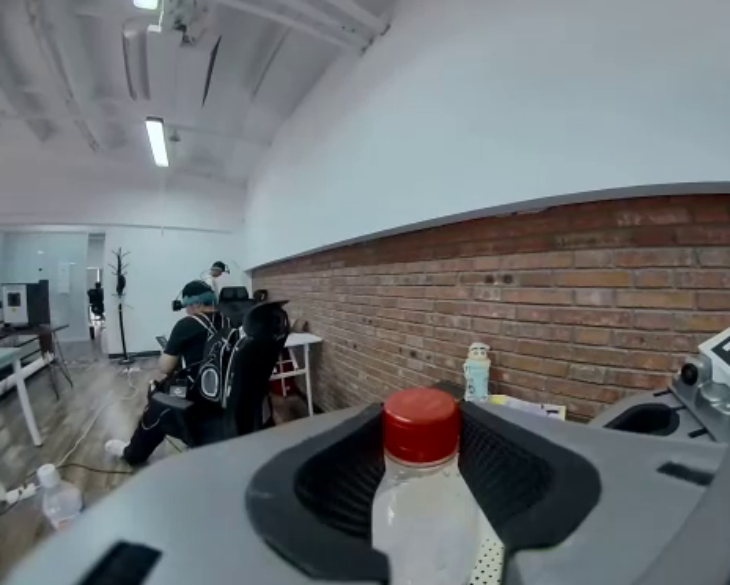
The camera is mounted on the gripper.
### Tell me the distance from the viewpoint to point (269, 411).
131.1 centimetres

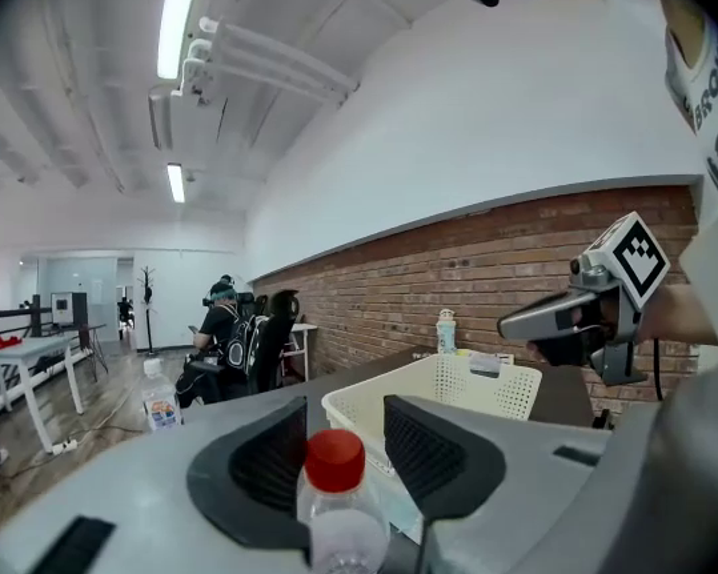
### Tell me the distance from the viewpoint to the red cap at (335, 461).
9.4 centimetres

